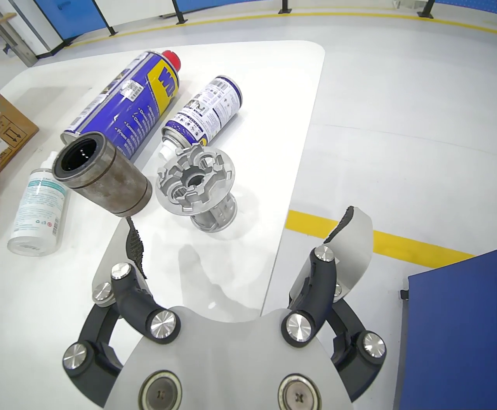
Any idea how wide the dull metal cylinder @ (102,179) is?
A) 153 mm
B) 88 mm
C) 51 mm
C) 51 mm

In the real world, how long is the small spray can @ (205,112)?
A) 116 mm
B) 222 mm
A) 116 mm

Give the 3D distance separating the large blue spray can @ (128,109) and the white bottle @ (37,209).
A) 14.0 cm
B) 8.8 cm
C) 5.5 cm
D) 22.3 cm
A) 14.0 cm

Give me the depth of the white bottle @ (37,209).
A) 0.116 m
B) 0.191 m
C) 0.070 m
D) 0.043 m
B) 0.191 m

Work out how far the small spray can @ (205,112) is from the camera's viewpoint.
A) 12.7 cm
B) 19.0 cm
B) 19.0 cm

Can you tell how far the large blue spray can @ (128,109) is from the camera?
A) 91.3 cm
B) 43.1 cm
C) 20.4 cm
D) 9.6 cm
C) 20.4 cm

